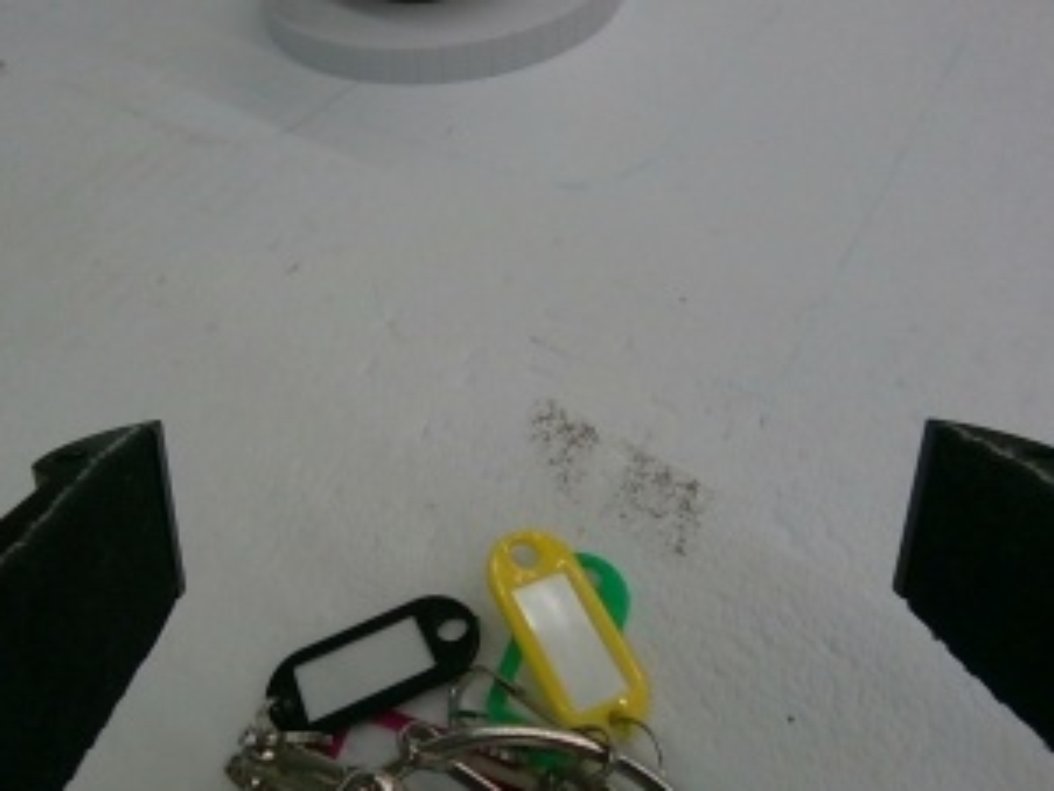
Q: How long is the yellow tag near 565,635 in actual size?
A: That's around 4.5cm.
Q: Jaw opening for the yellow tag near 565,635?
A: 2.0cm
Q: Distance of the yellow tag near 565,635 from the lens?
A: Close to 15.7cm.
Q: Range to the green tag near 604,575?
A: It's roughly 17.2cm from the lens.
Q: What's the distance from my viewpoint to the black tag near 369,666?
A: The depth is 16.2cm.
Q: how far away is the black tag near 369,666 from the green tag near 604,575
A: Estimated: 5.6cm.
